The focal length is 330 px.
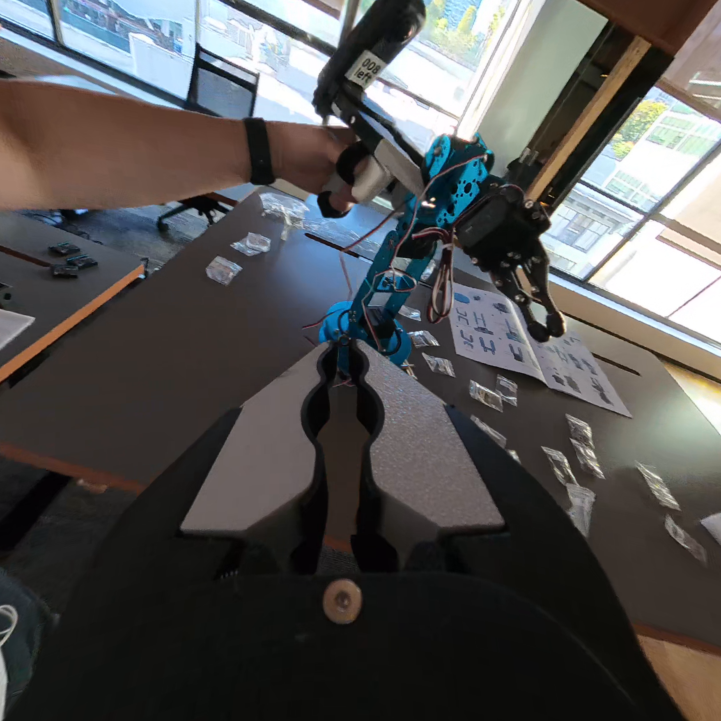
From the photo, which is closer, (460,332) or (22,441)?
(22,441)

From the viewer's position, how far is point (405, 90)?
304.5cm

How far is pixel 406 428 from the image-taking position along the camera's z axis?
88mm

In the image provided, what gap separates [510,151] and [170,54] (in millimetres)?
3102

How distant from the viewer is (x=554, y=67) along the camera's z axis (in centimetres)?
240.5

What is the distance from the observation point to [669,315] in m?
4.201

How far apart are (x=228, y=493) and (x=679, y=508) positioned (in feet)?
2.467

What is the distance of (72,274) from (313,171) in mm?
848

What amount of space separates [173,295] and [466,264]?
2.029 meters

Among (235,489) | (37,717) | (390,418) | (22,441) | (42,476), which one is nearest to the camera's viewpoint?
(37,717)

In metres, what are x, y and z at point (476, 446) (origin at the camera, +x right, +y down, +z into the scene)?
(0.028, 0.022, 0.083)

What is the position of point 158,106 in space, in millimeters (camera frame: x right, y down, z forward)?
(-192, -239, 314)

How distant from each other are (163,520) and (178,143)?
14.95 inches

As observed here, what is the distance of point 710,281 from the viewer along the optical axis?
3886 mm

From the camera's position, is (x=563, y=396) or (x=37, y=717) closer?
(x=37, y=717)

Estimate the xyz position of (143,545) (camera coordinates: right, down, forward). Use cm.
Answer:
(-4.0, 3.5, 5.9)

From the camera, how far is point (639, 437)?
25.83 inches

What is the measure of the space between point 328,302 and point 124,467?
0.386 m

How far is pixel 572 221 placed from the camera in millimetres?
3627

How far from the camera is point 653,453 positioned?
24.89 inches

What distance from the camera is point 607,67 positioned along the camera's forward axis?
239.4 cm

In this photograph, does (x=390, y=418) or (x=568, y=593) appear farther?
(x=390, y=418)

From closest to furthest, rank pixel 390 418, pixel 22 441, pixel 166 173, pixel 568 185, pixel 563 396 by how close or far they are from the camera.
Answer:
pixel 390 418
pixel 22 441
pixel 166 173
pixel 563 396
pixel 568 185
